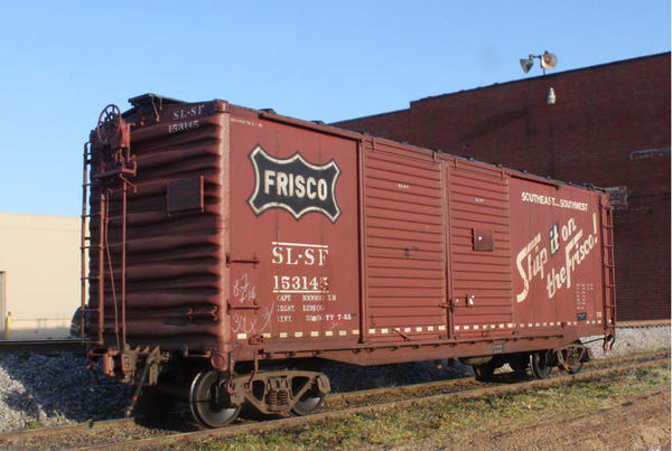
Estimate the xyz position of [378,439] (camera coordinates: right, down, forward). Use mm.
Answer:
(485, 2471, 8094)

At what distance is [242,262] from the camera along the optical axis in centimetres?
852

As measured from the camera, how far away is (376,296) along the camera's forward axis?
33.3 ft

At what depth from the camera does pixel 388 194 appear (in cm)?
1059

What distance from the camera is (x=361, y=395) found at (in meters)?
11.3

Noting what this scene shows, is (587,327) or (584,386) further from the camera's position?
(587,327)

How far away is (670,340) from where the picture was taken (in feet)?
70.0

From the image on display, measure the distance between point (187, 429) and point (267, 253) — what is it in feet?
8.11

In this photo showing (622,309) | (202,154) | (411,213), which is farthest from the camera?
(622,309)

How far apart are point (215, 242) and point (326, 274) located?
6.01 ft

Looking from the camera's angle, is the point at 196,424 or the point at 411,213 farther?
the point at 411,213

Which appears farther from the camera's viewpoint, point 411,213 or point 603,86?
point 603,86

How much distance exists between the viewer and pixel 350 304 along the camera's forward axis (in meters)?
9.77

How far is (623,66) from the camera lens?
28672 mm

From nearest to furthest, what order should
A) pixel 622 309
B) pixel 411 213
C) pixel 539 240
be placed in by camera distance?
pixel 411 213 < pixel 539 240 < pixel 622 309

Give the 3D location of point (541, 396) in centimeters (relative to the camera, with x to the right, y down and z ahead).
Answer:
(333, 277, 1134)

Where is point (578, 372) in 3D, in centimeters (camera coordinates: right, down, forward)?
(519, 314, 1500)

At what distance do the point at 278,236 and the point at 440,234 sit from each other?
3387 mm

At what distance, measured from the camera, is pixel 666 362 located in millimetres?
15516

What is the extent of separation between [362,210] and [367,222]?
20cm

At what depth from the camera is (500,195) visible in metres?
12.9

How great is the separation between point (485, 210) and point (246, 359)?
18.9 feet

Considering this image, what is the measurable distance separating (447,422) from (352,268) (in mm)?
2439
